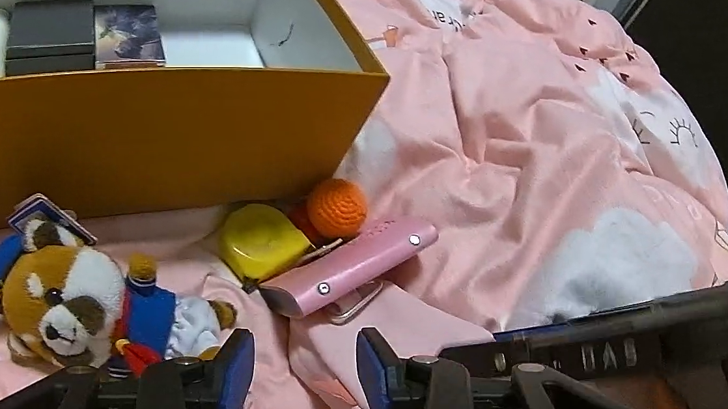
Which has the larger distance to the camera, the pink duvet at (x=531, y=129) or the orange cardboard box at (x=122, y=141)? the pink duvet
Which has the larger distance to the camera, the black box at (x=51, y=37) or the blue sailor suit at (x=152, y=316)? the black box
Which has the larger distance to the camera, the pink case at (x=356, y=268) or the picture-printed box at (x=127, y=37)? the picture-printed box
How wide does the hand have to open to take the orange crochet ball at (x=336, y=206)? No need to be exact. 0.04 meters
